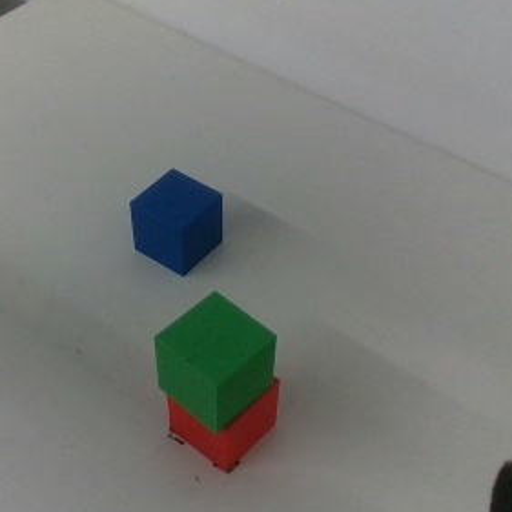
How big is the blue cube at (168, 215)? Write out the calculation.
Real size ≈ 7.0 cm
Edge pixels: (136, 197), (217, 243)
Size in pixels = √((217 − 136)² + (243 − 197)²) = 93 px
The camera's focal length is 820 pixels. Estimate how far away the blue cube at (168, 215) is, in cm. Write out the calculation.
Depth = focal length × real size / size in pixels = 820 × 7.0 / 93 = 61.7 cm
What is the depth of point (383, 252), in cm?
62.4
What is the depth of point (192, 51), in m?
0.815
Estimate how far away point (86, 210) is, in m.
0.670
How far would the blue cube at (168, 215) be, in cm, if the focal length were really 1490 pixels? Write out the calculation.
Depth = focal length × real size / size in pixels = 1490 × 7.0 / 93 = 112.2 cm
